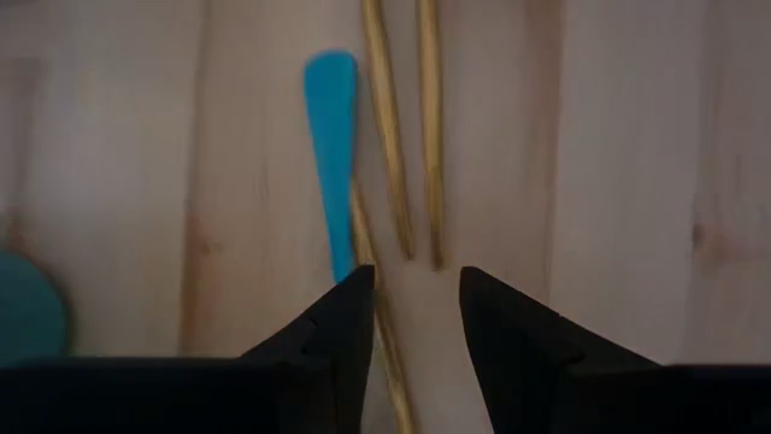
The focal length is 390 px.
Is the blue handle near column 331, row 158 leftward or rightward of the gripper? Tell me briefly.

It's left for the blue handle near column 331, row 158.

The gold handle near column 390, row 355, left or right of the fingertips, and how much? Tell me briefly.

Something like 1 centimetre left.

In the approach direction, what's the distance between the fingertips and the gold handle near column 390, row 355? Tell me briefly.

Around 2 centimetres forward.

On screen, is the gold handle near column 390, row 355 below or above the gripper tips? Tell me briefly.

In the picture, the gold handle near column 390, row 355 is below the gripper tips.

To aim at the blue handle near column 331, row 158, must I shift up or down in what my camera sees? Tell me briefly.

Nudge it up.

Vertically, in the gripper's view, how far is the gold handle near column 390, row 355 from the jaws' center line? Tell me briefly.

Jog 4 centimetres down.

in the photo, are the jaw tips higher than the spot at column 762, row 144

Nope.

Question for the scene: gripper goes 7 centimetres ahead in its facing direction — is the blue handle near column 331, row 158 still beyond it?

Nope

